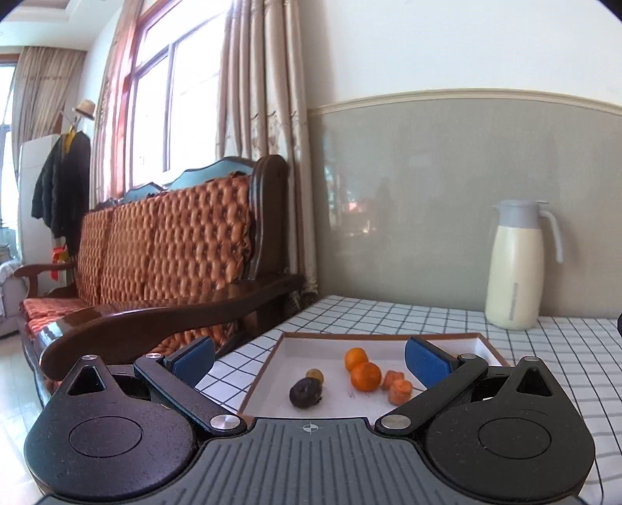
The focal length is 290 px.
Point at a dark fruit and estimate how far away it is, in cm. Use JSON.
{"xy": [305, 393], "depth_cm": 33.7}
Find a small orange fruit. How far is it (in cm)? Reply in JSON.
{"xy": [366, 376], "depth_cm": 36.3}
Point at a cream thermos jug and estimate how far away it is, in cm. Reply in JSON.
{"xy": [517, 262], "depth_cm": 48.1}
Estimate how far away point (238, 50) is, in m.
0.780
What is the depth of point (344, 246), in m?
0.832
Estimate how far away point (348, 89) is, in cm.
75.4
